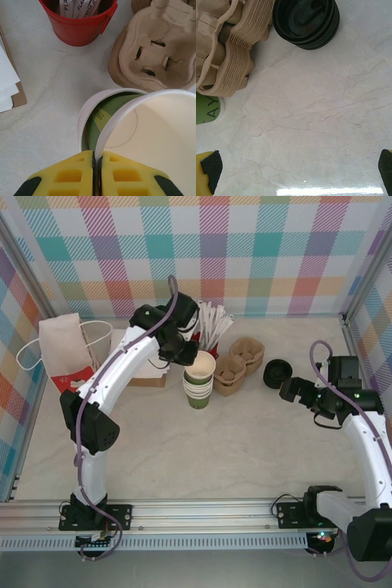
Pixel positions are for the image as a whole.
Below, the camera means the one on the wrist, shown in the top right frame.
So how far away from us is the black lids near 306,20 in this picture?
9.2in
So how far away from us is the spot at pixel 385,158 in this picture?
3.3in
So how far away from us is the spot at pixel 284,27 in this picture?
9.5in
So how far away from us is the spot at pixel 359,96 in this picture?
9.7in
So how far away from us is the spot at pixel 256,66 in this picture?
13.1in
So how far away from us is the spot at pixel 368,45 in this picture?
9.6in
